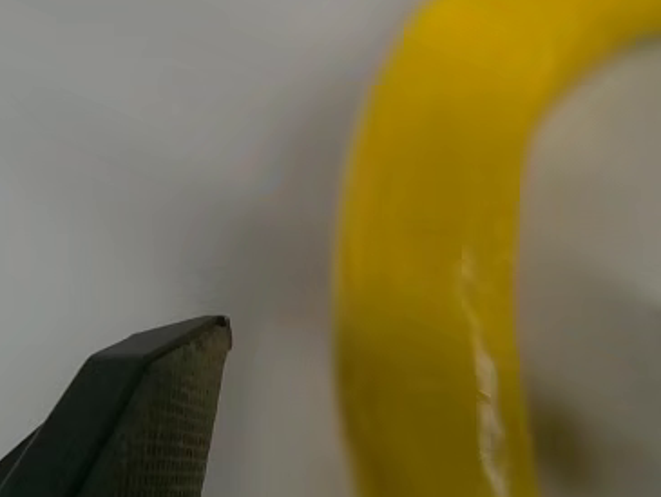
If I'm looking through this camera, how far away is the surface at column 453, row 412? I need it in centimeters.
9.5 centimeters.

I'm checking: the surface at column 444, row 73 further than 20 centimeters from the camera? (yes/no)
No.

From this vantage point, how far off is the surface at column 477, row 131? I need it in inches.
4.4 inches.

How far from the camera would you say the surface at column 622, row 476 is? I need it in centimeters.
10.2 centimeters.

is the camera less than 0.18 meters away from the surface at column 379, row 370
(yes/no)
Yes.

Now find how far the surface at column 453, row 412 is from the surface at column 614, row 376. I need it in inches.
1.3 inches.

